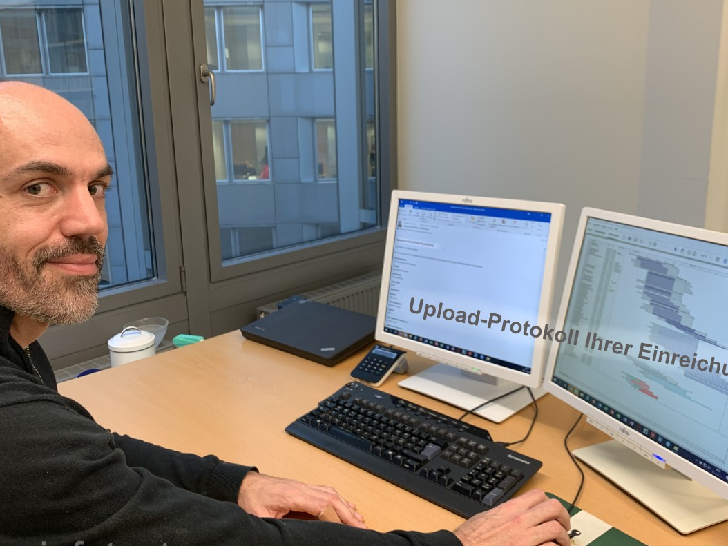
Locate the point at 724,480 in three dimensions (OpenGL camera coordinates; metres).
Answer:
(0.52, -0.30, -0.95)

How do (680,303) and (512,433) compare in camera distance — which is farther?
(512,433)

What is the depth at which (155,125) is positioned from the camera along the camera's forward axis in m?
2.17

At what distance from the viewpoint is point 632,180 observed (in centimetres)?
235

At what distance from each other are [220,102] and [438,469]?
176 cm

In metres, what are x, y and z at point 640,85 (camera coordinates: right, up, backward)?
(0.96, 0.65, -2.27)

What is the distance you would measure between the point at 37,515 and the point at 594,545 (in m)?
0.77

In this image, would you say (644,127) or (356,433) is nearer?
(356,433)

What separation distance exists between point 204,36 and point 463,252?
1.37 meters

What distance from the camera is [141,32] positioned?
2.12 meters

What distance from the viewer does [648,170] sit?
2.29 metres

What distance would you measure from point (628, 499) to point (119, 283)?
177cm

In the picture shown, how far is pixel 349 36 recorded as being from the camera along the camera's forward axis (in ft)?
9.68

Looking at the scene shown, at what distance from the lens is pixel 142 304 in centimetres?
223

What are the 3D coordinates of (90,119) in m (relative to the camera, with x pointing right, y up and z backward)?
(-0.90, 0.50, -2.11)

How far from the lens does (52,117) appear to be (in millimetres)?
973

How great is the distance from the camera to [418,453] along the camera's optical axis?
1.20 m

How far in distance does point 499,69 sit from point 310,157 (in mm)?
874

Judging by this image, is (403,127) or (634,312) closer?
(634,312)

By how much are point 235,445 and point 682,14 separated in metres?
1.91

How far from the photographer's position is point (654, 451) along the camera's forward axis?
42.2 inches

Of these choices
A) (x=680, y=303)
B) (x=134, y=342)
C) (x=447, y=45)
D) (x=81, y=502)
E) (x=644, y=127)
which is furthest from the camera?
(x=447, y=45)

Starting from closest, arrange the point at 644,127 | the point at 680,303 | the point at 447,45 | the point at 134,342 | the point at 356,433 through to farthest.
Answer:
1. the point at 680,303
2. the point at 356,433
3. the point at 134,342
4. the point at 644,127
5. the point at 447,45
